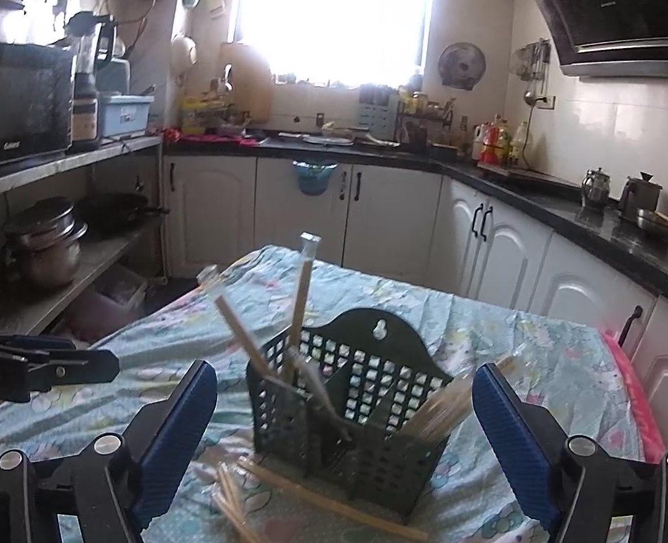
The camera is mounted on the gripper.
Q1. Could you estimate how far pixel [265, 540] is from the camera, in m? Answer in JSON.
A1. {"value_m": 0.253}

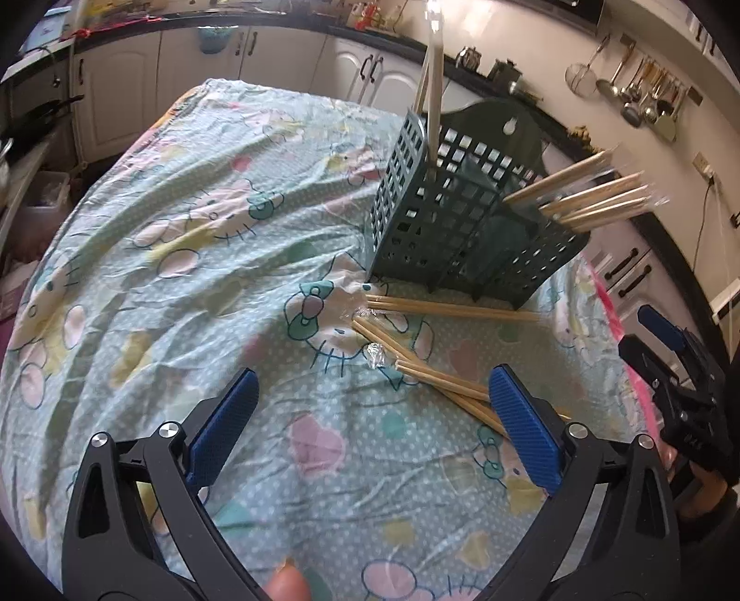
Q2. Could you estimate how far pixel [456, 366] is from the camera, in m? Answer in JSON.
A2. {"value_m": 0.200}

